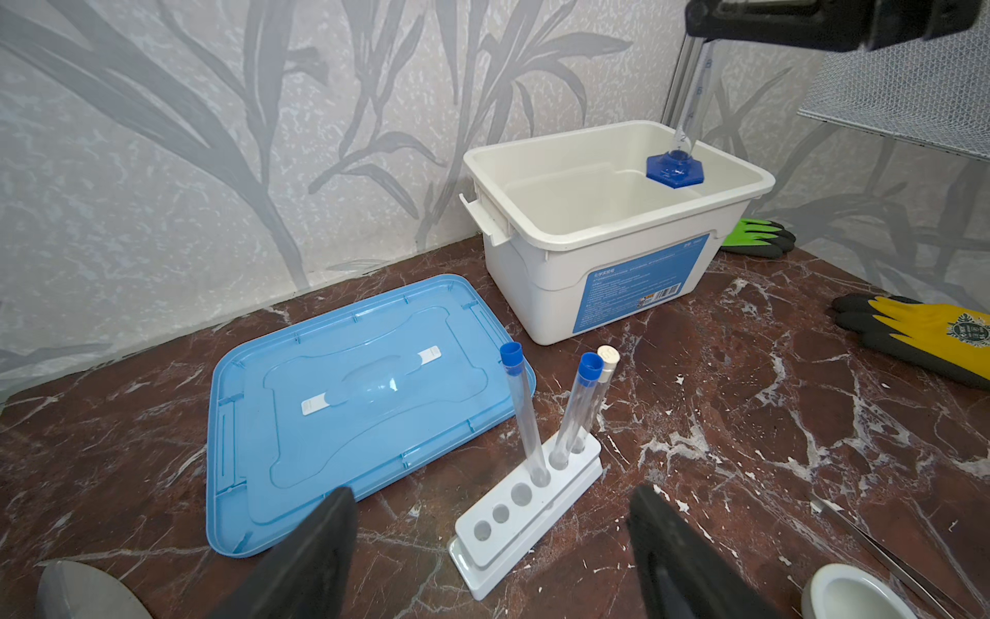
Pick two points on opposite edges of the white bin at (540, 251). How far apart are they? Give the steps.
Actual span ~ 26.7 cm
Edge pixels: (594, 127), (659, 304)
Apparent span = sqrt((659 - 594)**2 + (304 - 127)**2) = 189 px
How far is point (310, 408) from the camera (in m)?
0.391
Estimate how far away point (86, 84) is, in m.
0.343
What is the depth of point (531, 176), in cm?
52.4
